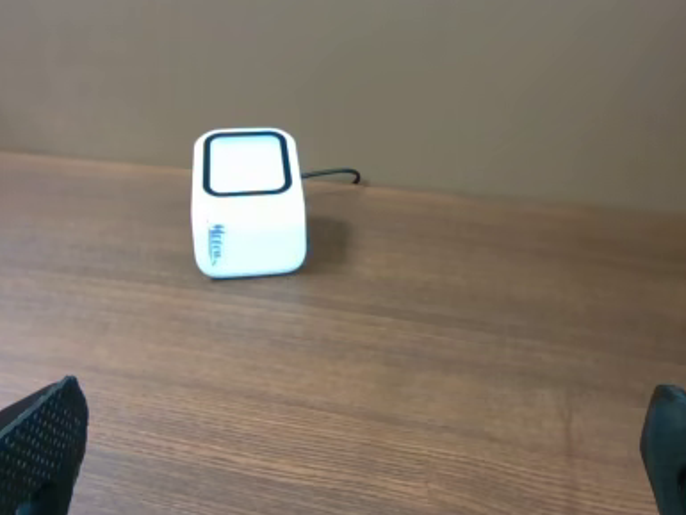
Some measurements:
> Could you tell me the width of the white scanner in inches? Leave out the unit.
3.5
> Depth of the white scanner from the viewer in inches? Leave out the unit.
17.9
